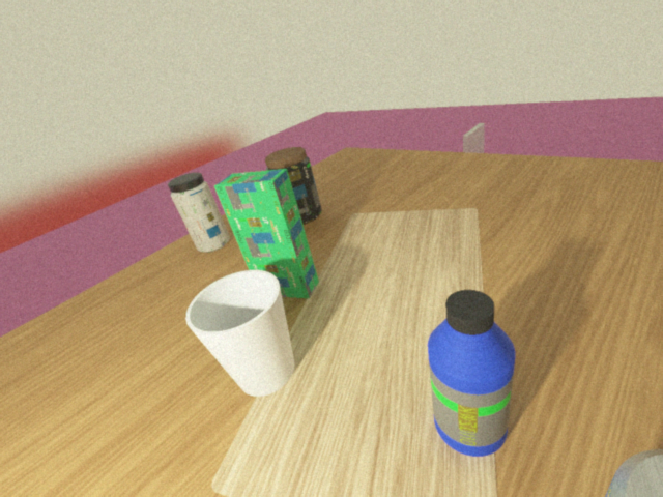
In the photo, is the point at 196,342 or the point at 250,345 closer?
the point at 250,345

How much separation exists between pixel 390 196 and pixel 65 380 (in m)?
0.600

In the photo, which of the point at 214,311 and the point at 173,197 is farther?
the point at 173,197

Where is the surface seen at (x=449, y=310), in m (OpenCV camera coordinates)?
(0.077, 0.040, 0.226)

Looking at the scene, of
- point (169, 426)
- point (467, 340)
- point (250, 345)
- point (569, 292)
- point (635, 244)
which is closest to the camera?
point (467, 340)

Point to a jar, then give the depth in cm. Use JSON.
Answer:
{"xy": [199, 211], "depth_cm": 61.5}

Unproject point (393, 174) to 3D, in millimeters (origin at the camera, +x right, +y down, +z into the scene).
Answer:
(143, -172, 802)

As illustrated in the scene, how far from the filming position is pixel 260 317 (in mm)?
303

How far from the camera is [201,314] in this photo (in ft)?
1.143

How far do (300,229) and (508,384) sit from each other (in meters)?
0.296

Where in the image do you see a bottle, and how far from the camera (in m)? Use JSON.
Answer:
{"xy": [470, 375], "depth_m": 0.225}

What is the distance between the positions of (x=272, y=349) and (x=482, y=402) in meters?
0.186

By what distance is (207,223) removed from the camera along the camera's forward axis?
63.0 cm

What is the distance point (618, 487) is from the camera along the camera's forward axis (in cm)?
14.4

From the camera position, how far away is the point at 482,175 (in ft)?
2.292

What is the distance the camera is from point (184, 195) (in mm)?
596

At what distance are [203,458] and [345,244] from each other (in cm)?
35.9

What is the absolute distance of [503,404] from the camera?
0.243 meters

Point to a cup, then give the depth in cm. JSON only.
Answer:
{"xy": [250, 343], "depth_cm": 31.0}

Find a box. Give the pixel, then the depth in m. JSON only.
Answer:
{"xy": [269, 228], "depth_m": 0.429}

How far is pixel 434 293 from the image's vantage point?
0.437 meters
